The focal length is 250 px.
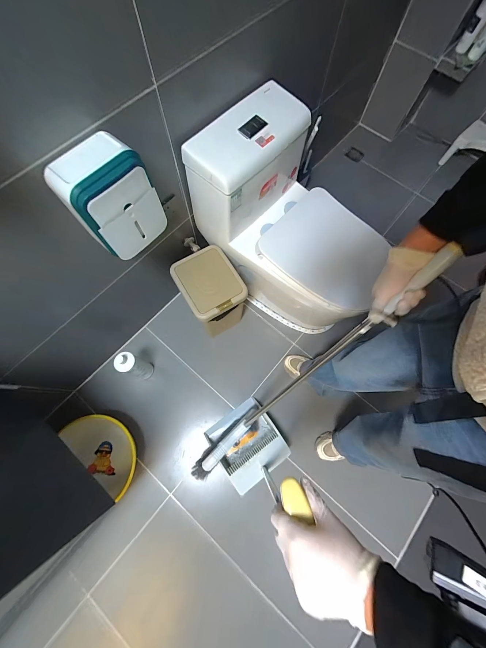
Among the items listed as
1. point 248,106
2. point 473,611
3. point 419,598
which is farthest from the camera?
point 248,106

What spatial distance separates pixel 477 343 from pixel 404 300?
0.230 m

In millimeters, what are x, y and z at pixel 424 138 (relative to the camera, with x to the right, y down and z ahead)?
(1167, -1192, 1624)

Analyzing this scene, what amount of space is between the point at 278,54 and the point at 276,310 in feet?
3.161

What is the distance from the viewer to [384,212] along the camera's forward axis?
194.1 centimetres

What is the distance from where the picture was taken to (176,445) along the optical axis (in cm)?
103.4

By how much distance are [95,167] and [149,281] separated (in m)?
0.624

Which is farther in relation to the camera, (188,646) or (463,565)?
(188,646)

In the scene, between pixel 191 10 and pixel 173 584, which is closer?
pixel 191 10

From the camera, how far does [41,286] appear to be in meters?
0.701

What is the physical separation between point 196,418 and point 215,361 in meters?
0.273

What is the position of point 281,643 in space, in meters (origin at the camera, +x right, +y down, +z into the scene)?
(0.153, 1.266, 1.002)

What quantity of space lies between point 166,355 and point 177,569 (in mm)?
919

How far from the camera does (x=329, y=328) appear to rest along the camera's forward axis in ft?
3.897

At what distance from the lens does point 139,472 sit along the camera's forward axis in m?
1.007

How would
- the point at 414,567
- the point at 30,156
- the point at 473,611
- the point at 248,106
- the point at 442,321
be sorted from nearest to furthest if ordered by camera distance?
the point at 473,611 → the point at 442,321 → the point at 30,156 → the point at 248,106 → the point at 414,567

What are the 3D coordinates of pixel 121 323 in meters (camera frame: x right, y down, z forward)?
(-0.548, -0.004, 1.141)

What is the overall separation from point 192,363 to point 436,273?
1001 millimetres

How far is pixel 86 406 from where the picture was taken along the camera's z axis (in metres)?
1.081

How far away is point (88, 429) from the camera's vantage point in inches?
40.46

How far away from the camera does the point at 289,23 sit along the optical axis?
0.790 m

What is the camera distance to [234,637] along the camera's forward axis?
977 mm

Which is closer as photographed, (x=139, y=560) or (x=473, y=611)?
(x=473, y=611)
